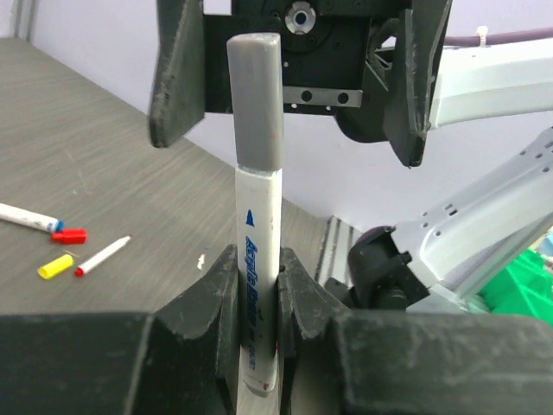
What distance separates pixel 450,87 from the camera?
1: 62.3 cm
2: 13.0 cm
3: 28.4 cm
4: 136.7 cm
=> 3: 28.4 cm
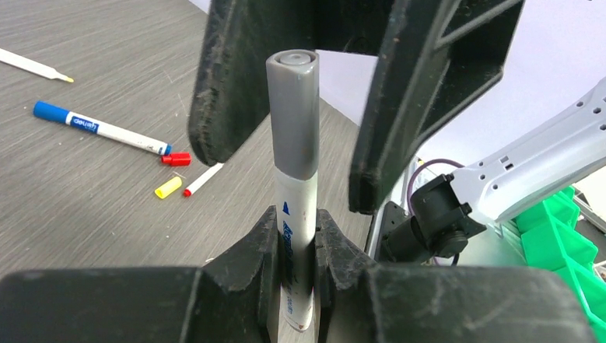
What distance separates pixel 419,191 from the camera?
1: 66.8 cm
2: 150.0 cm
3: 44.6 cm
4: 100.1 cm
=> 3: 44.6 cm
